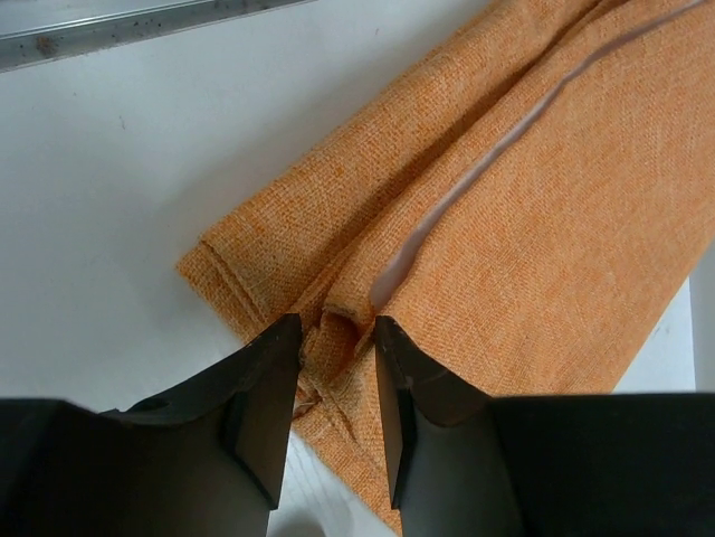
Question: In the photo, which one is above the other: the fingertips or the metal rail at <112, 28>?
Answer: the metal rail at <112, 28>

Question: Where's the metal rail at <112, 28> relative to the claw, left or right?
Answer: left

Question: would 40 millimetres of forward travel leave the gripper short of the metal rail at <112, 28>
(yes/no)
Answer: yes

